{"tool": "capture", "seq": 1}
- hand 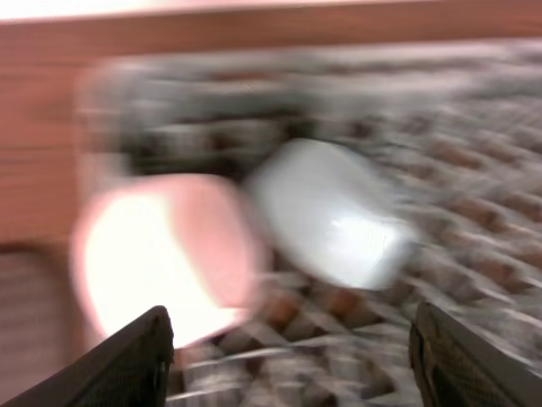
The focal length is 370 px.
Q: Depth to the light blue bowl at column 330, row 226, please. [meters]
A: Estimated at 0.23m.
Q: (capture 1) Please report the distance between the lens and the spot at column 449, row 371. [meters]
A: It's 0.07m away.
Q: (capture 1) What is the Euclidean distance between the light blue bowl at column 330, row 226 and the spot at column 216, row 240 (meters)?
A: Around 0.07m.
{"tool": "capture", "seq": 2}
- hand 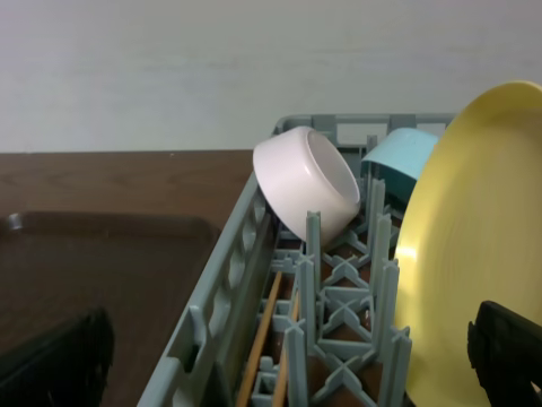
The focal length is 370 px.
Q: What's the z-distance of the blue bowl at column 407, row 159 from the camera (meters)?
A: The blue bowl at column 407, row 159 sits about 0.31m away.
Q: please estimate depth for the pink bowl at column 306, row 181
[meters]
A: 0.30m from the camera.
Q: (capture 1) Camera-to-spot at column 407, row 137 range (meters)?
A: It's roughly 0.35m from the lens.
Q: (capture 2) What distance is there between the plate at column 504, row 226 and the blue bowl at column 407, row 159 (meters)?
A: Close to 0.12m.
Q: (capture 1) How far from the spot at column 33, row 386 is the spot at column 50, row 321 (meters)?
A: My estimate is 0.05m.
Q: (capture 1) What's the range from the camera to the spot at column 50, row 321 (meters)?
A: Roughly 0.30m.
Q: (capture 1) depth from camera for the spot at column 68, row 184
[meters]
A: That's 0.33m.
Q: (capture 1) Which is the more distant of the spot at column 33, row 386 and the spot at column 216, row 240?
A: My answer is the spot at column 33, row 386.
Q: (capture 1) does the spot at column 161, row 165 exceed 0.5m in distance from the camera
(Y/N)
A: N
